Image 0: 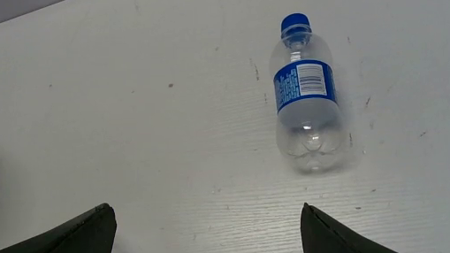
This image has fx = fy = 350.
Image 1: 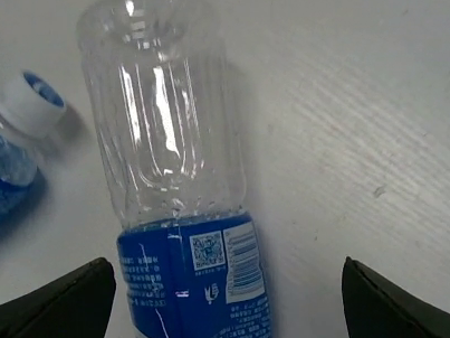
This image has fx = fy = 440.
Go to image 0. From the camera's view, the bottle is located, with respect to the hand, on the right.
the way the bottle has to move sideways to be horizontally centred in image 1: right.
